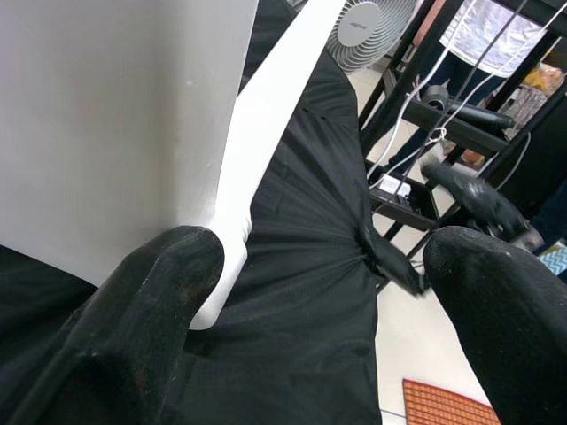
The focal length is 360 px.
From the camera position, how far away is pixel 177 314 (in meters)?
0.073

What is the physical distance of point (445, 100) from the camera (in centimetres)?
78.9

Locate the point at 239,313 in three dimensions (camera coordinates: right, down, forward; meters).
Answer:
(-0.024, 0.051, 0.181)

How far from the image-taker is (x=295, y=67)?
211 mm

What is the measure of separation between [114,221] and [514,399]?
94 mm

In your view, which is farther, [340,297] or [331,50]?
[331,50]

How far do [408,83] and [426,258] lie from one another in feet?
2.437

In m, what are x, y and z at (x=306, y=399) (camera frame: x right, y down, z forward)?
(0.008, 0.085, 0.161)

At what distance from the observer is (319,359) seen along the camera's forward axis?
0.178 meters

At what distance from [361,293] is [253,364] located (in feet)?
0.311

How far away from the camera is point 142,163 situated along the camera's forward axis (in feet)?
0.245

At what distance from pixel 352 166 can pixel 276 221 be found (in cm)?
14.1

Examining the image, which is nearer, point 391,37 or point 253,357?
point 253,357

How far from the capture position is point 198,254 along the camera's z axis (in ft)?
0.271

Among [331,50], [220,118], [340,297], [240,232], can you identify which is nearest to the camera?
[220,118]

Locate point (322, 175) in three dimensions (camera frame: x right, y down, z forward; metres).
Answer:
(0.030, -0.032, 0.318)

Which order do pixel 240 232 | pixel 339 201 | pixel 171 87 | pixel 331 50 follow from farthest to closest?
pixel 331 50 > pixel 339 201 > pixel 240 232 > pixel 171 87

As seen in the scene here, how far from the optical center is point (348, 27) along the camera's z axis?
540mm

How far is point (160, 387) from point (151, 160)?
0.045 metres

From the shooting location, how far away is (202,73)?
0.211 ft

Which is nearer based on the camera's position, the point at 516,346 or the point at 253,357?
the point at 516,346

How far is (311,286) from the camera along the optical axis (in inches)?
8.52

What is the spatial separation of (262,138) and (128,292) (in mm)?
114
